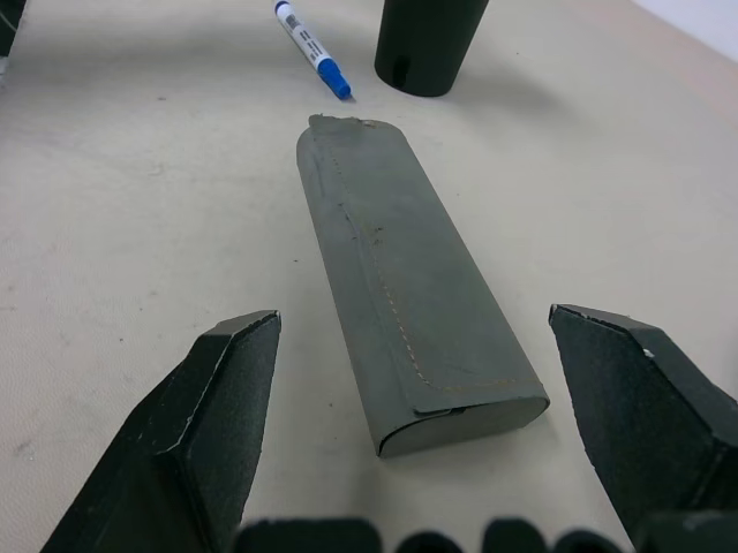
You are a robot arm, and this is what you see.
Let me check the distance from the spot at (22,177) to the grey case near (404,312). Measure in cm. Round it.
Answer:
17
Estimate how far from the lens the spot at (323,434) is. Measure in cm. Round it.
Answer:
14
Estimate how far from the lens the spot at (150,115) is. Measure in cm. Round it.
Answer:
23
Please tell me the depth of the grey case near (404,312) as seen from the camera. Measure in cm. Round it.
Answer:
14
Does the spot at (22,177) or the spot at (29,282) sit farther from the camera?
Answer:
spot at (22,177)
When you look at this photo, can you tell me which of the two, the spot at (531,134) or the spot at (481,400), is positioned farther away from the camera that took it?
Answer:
spot at (531,134)
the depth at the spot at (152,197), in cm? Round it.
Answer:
19
